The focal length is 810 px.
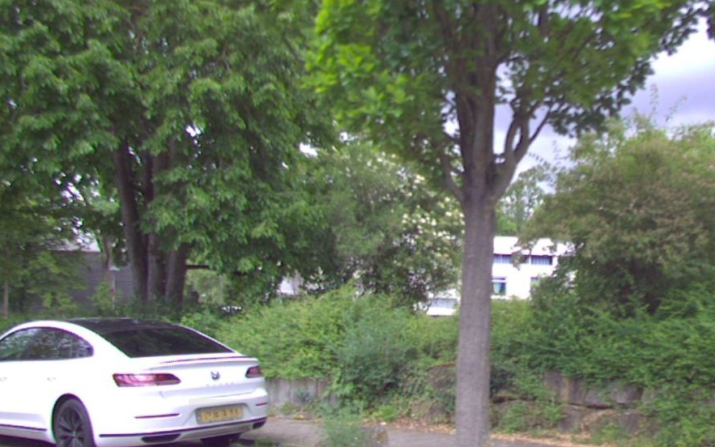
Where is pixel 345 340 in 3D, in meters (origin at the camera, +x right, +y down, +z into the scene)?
(-0.16, 1.57, 11.21)

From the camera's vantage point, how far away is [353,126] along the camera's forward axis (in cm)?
539

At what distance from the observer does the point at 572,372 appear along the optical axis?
8606 mm

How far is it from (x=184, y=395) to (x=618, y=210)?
15.8ft

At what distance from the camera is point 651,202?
28.1 feet

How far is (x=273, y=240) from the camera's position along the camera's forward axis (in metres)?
13.6

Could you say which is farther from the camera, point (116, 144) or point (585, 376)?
point (116, 144)

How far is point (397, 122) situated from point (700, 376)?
4.47 meters

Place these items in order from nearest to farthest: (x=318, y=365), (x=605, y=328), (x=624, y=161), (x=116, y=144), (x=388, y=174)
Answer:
(x=605, y=328) < (x=624, y=161) < (x=318, y=365) < (x=116, y=144) < (x=388, y=174)

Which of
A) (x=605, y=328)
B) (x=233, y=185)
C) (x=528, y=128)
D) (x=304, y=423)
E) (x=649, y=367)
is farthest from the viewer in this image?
(x=233, y=185)

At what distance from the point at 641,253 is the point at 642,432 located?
1810mm

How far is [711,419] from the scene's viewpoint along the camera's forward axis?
7.29m

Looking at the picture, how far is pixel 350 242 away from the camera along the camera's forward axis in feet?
45.3

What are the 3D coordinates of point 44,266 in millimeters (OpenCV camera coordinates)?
(-19293, 2765, 53429)

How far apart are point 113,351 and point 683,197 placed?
5.88m

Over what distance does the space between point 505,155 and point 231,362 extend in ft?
12.1

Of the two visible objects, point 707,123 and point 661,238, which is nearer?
point 661,238

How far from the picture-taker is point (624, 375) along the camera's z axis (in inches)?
325

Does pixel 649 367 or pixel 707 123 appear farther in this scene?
pixel 707 123

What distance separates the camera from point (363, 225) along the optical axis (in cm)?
1570

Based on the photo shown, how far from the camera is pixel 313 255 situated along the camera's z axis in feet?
59.7

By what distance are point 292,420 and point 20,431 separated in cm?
315

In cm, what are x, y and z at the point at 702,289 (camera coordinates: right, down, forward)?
(367, 66, 819)
